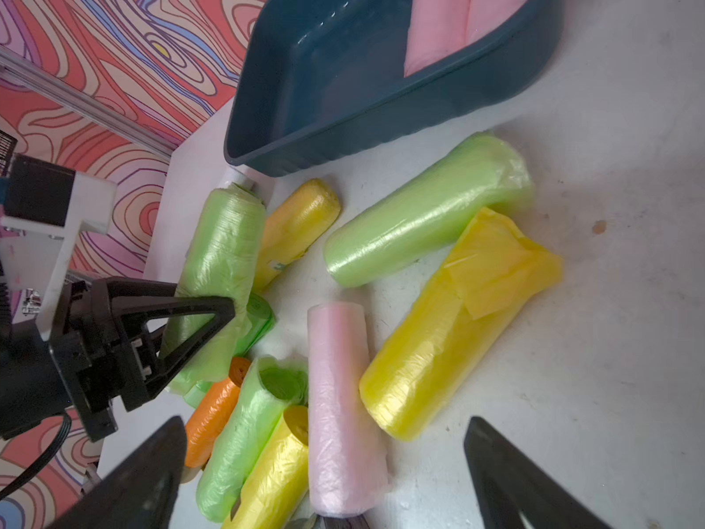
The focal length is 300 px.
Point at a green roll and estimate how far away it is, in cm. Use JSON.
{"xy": [420, 219], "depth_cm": 21.2}
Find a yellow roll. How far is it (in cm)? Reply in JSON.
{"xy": [496, 269], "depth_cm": 16.6}
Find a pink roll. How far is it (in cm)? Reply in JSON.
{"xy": [349, 478], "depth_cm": 19.9}
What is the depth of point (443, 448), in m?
0.201
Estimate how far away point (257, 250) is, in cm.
24.5
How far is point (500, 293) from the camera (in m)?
0.163
